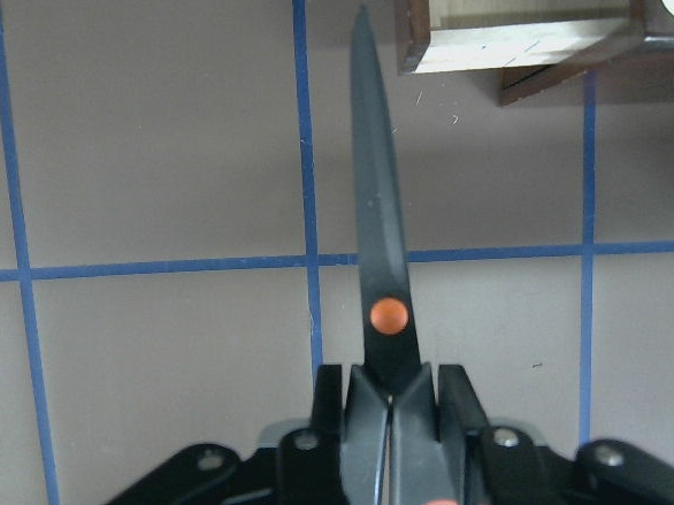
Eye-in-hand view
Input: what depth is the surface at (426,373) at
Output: That's 144 mm.
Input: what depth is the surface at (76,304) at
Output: That's 451 mm.
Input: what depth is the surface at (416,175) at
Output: That's 446 mm.
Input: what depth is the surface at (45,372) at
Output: That's 458 mm.
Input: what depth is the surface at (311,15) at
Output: That's 430 mm.
